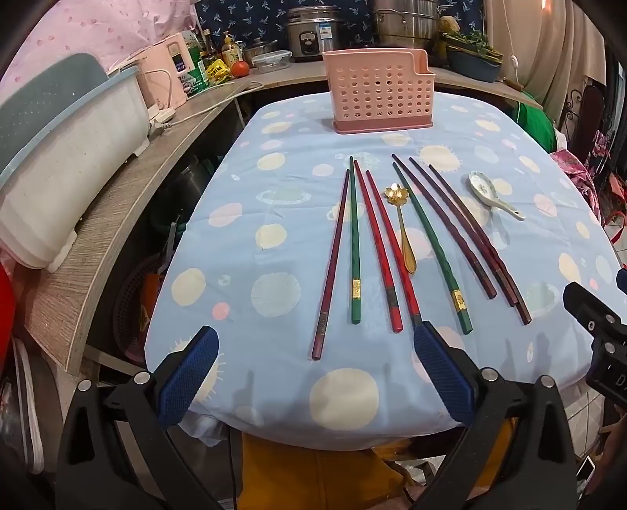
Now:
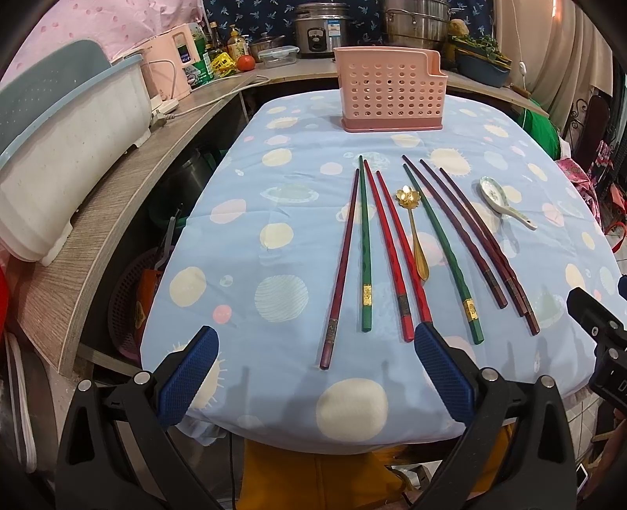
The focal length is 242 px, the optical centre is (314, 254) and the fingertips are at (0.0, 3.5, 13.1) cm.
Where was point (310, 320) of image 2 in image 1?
[303, 314]
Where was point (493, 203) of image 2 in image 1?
[482, 197]
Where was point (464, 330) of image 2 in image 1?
[452, 321]
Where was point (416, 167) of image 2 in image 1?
[405, 165]
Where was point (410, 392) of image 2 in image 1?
[399, 380]
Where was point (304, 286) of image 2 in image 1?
[297, 282]
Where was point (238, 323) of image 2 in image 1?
[235, 319]
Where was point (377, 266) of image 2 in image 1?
[366, 262]
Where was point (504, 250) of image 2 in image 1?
[493, 242]
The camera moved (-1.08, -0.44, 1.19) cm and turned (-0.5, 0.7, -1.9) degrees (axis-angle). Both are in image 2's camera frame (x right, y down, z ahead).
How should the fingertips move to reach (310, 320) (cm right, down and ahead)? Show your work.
Same point in image 1: (303, 314)
Lens distortion: small
Without the rotation = (303, 314) rotated by (0.5, -0.7, 1.9) degrees = (298, 311)
Disparity in x = 298 - 310 = -12 px
Pixels from centre = 298 - 314 = -16 px
Depth = (focal length * move right - pixels from centre * move ahead) / disparity = (242 * (-1.08) - (-16) * 1.19) / (-12) = (-261.36 - (-19.04)) / (-12) = -242.32 / (-12) = 20.2 cm
Right of the camera = (x - centre x) * depth / focal length = (310 - 314) * 20.2 / 242 = -0.3 cm
Down from the camera = (y - centre y) * depth / focal length = (320 - 254) * 20.2 / 242 = 5.5 cm
From the fingertips = (right, down, depth) - fingertips = (-0.3, 5.5, 20.2) - (0.0, 3.5, 13.1) = (-0.3, 2.0, 7.1) cm
Between the fingers? no
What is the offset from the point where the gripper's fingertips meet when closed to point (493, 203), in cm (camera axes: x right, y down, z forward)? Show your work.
Same point in image 1: (482, 197)
Lens distortion: too large to triangulate
Depth by eye: about 23.1 cm
Right of the camera: about 22.0 cm
Down from the camera: about -6.2 cm
From the fingertips = (right, down, depth) - fingertips = (22.0, -6.2, 23.1) - (0.0, 3.5, 13.1) = (22.0, -9.7, 10.0) cm
Between the fingers? no
